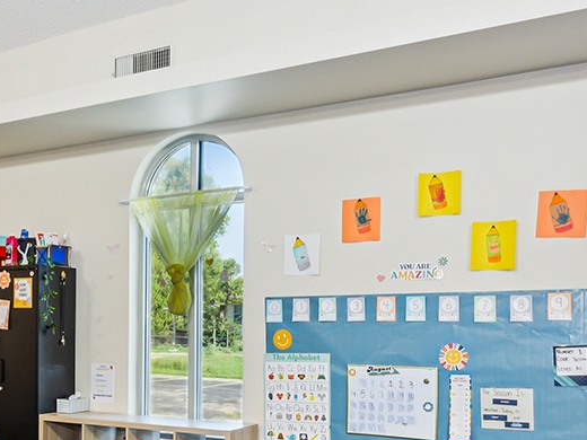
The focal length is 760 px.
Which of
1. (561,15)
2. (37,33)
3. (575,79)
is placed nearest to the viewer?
(561,15)

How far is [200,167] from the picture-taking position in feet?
17.1

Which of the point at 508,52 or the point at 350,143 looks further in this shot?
the point at 350,143

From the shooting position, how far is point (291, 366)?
4.54 meters

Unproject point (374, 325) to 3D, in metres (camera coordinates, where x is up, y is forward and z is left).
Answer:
(-0.60, 4.33, -0.45)

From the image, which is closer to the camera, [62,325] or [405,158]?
[405,158]

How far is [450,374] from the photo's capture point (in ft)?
13.4

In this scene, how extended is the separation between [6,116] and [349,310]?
2540 millimetres

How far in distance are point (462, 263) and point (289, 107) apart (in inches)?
55.7

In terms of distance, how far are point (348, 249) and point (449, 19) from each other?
58.1 inches

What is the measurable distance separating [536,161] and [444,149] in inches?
19.5

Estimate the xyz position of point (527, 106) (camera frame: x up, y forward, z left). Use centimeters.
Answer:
(58, 406, -120)

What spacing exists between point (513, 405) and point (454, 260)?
82 centimetres

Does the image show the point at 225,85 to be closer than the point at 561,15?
No

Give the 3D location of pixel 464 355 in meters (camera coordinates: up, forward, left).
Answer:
(-0.73, 4.06, -0.90)

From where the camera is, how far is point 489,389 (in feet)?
13.1

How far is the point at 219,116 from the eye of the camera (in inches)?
192

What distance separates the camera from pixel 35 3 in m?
4.62

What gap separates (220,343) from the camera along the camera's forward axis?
4.97 m

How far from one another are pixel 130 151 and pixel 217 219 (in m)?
0.89

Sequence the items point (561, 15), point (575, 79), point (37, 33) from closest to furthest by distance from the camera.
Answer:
1. point (561, 15)
2. point (575, 79)
3. point (37, 33)

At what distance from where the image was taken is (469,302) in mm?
4092

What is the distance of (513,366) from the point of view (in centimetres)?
396
